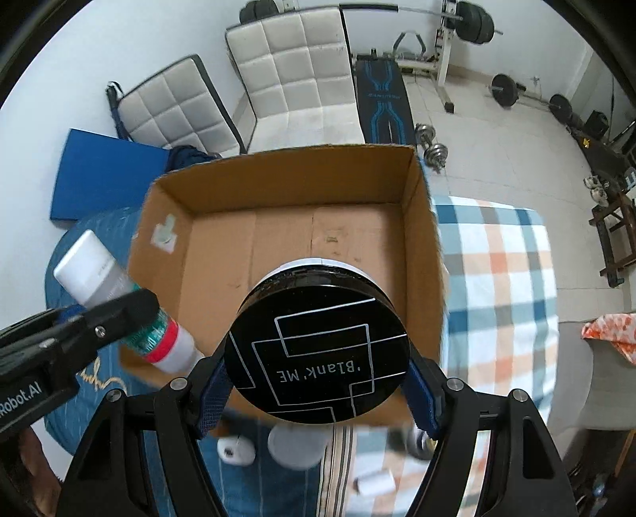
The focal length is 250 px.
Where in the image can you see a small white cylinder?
[374,483]

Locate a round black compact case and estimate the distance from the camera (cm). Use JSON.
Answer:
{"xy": [318, 350], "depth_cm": 9.4}

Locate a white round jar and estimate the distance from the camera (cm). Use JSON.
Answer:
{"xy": [296, 448], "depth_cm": 22.9}

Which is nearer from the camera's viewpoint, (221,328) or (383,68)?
(221,328)

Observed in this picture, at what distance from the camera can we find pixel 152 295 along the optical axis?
110mm

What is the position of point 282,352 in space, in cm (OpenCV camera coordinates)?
(-1.4, 3.3, 9.5)

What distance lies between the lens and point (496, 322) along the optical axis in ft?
0.84

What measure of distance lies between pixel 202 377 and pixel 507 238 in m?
0.39

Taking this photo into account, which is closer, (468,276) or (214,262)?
(468,276)

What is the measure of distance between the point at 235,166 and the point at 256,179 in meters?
0.03

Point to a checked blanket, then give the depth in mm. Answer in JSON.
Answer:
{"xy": [505, 286], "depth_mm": 264}

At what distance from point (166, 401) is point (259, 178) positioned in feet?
0.88

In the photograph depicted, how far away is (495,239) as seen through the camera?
0.927 feet

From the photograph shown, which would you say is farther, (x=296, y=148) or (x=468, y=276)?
(x=468, y=276)

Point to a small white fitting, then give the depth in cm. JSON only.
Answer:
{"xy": [237, 451], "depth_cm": 25.1}

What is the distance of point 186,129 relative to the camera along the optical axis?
0.70 meters

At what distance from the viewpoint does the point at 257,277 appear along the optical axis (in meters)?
0.32

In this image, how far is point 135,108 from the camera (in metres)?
0.55

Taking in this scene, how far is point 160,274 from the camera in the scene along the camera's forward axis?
0.975 ft

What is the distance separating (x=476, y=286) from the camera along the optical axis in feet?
0.90

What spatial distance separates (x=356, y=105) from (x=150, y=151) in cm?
78.7

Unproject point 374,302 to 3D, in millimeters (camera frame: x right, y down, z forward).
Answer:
(21, 12, 88)
